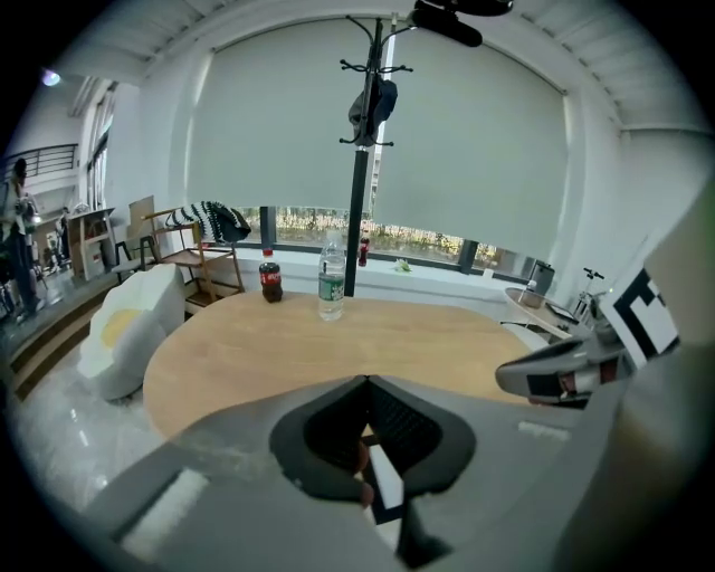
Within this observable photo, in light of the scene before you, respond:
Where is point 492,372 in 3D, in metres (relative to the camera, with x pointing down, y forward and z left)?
(0.183, 0.293, -0.286)

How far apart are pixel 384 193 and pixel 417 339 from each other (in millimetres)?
976

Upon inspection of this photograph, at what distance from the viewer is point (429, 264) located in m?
1.281

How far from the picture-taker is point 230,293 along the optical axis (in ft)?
3.557

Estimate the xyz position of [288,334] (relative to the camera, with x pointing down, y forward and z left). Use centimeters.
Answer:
(10.4, 36.1, 16.7)

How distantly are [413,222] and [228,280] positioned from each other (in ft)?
4.750

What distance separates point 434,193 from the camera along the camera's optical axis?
986 millimetres

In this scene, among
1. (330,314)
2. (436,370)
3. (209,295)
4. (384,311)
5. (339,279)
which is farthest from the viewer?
(209,295)

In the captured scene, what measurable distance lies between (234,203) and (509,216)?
214.8 cm

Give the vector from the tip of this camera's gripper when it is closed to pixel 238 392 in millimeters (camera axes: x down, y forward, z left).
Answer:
(115, 102, 208)

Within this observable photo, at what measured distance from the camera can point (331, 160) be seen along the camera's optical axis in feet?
3.061

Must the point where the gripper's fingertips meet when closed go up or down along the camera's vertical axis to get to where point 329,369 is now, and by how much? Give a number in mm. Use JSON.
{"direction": "down", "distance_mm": 94}

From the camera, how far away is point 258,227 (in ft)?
4.153

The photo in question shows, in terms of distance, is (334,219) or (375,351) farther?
(334,219)

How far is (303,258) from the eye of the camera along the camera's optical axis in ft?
3.775

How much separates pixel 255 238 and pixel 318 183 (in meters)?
0.770

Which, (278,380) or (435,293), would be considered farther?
(435,293)

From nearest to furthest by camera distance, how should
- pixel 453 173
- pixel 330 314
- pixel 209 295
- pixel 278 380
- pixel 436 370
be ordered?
1. pixel 278 380
2. pixel 436 370
3. pixel 330 314
4. pixel 453 173
5. pixel 209 295

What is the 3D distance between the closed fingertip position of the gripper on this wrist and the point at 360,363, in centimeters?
22.0

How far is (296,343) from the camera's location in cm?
34.0

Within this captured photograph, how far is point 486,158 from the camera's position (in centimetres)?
83.5

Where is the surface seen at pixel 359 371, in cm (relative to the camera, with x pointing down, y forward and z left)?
(15.2, 29.3, 0.5)

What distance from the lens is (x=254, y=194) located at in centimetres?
103.5

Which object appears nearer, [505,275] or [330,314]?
[330,314]

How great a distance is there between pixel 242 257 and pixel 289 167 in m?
0.727

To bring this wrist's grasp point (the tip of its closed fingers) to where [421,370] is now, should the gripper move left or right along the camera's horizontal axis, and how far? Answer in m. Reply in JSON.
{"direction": "right", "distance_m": 0.111}

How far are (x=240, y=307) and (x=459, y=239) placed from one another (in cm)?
147.0
